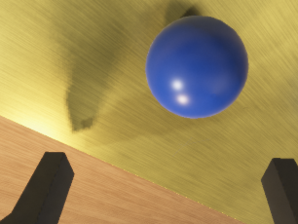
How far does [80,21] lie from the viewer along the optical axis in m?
0.10

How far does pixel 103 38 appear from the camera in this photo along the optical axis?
0.331ft

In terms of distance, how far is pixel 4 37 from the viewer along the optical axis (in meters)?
0.10

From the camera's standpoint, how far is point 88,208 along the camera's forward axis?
144.3 centimetres

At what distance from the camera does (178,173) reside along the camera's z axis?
167 mm

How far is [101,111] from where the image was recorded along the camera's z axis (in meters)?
0.12

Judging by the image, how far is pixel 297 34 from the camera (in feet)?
0.37

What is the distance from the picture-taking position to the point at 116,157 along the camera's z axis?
0.482ft

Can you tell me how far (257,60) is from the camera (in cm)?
11.9
